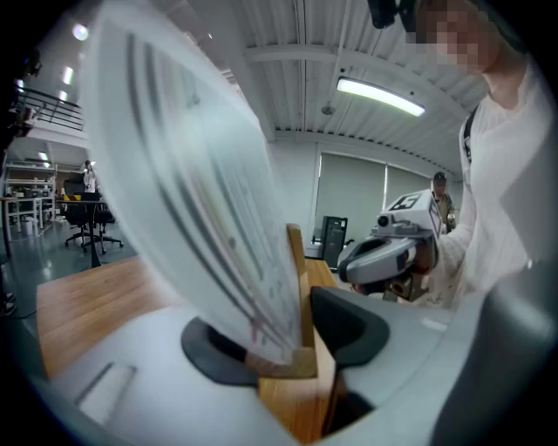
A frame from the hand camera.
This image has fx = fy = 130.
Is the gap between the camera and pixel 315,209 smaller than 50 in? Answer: no
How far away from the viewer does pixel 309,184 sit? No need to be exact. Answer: 2.79 m
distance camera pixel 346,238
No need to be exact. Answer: 2.87 m
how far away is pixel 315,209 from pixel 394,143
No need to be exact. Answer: 2.44 m
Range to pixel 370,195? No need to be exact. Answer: 2.75 m
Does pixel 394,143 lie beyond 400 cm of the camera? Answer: no
